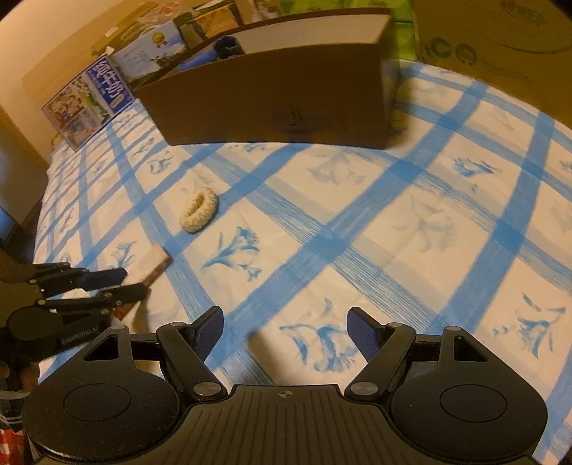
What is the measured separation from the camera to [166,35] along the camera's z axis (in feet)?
1.807

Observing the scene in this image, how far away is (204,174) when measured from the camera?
0.315 m

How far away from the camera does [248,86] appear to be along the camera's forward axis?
24.6 cm

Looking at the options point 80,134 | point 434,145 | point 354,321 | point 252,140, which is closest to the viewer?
point 354,321

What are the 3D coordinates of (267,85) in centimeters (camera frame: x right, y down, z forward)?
(-1.8, -16.4, 23.8)

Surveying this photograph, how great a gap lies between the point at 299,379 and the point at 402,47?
533mm

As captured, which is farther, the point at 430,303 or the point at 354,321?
the point at 430,303

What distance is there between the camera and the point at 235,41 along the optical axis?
327 mm

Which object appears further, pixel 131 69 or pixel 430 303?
pixel 131 69

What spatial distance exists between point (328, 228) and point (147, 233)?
211 mm

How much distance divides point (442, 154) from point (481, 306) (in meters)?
0.160

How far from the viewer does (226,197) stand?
0.278 m

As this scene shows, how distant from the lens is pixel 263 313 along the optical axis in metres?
0.197

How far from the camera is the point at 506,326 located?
134mm

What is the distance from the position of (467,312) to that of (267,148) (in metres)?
0.268

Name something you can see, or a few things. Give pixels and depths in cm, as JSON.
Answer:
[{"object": "packet", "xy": [157, 263], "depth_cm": 24.5}]

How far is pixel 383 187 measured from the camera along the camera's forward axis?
0.228 meters

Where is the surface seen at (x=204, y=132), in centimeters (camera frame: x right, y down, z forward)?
(-11.3, -15.9, 33.8)
